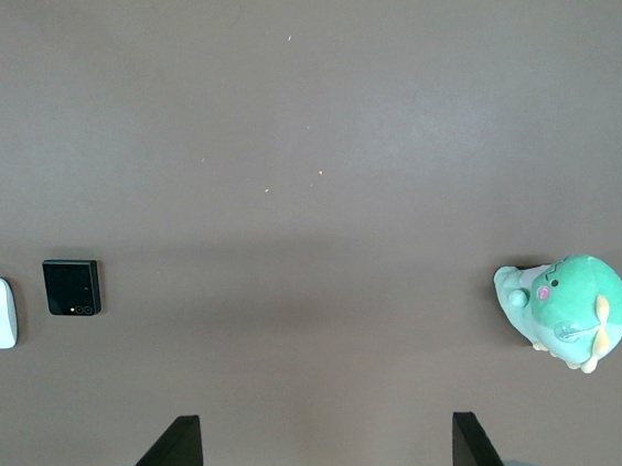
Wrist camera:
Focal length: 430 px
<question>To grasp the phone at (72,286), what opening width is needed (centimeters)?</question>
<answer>7.8 centimeters</answer>
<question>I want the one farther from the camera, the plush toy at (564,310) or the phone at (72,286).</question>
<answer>the phone</answer>
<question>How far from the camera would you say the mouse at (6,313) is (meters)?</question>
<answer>0.630 meters</answer>
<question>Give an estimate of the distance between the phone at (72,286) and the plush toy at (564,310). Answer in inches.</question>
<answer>26.3 inches</answer>
